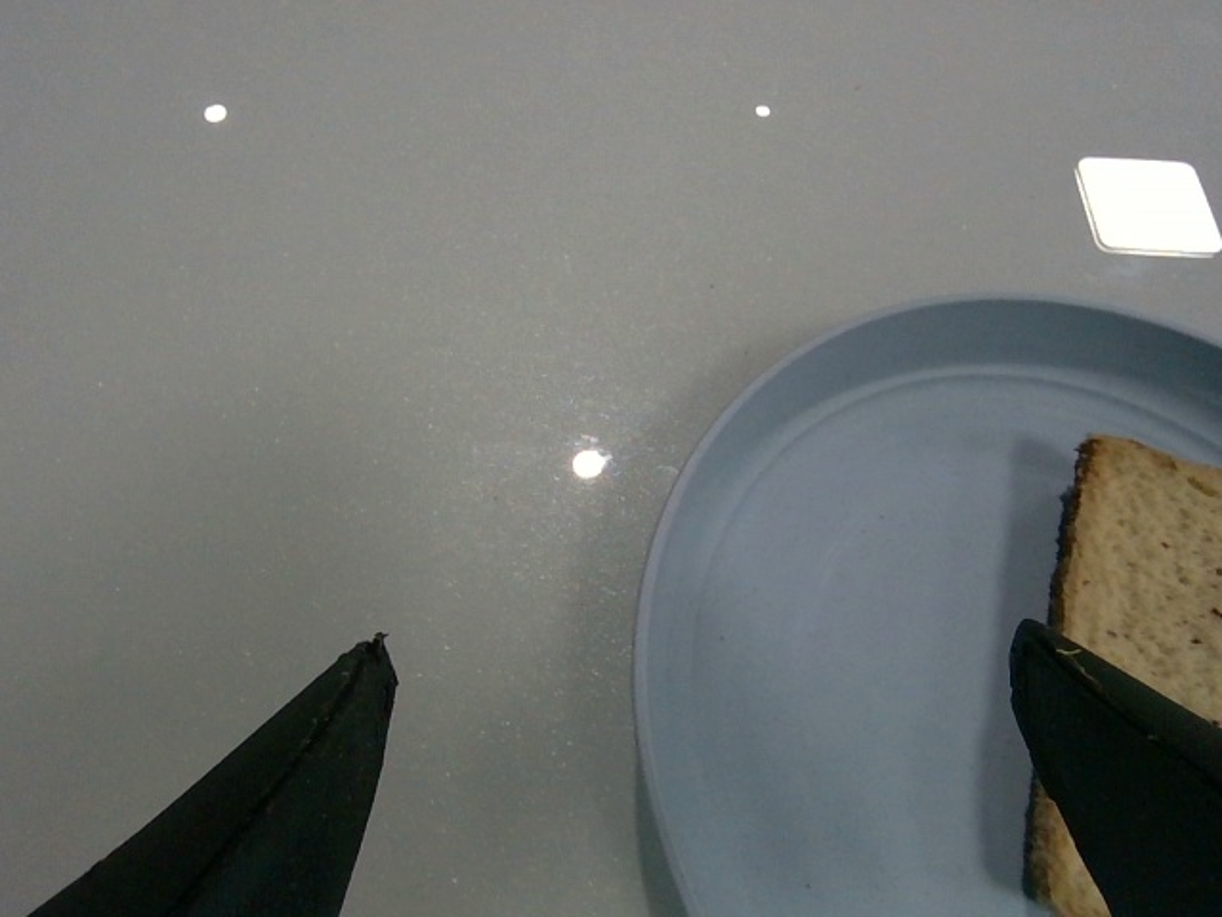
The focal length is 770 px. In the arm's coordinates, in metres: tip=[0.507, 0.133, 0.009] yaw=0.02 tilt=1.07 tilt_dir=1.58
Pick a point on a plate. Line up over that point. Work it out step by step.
Plate: pixel (854, 549)
Where the gripper would land: (643, 729)
Offset right in the image ≈ 0.056 m
Offset up in the image ≈ 0.049 m
Image right, in the arm's axes = (cos(yaw), sin(yaw)) = (cos(0.02), sin(0.02)) = (1.000, 0.020)
Image up, in the arm's axes = (-sin(yaw), cos(yaw)) = (-0.020, 1.000)
Move = offset right × image right + offset up × image up = 0.056 × (1.000, 0.020) + 0.049 × (-0.020, 1.000) = (0.055, 0.050) m
Goal = tip + move = (0.507, 0.133) + (0.055, 0.050) = (0.562, 0.183) m
Distance to move = √(0.055² + 0.050²) = 0.074 m
Lined up already (within 0.02 m)? 0.074 ≥ 0.02, so no
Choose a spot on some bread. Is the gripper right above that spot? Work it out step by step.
Bread: pixel (1138, 568)
Where the gripper would land: (643, 729)
Offset right in the image ≈ 0.111 m
Offset up in the image ≈ 0.035 m
Image right, in the arm's axes = (cos(yaw), sin(yaw)) = (cos(0.02), sin(0.02)) = (1.000, 0.020)
Image up, in the arm's axes = (-sin(yaw), cos(yaw)) = (-0.020, 1.000)
Move = offset right × image right + offset up × image up = 0.111 × (1.000, 0.020) + 0.035 × (-0.020, 1.000) = (0.110, 0.037) m
Goal = tip + move = (0.507, 0.133) + (0.110, 0.037) = (0.617, 0.170) m
Distance to move = √(0.110² + 0.037²) = 0.116 m
Lined up (within 0.02 m)? 0.116 ≥ 0.02, so no
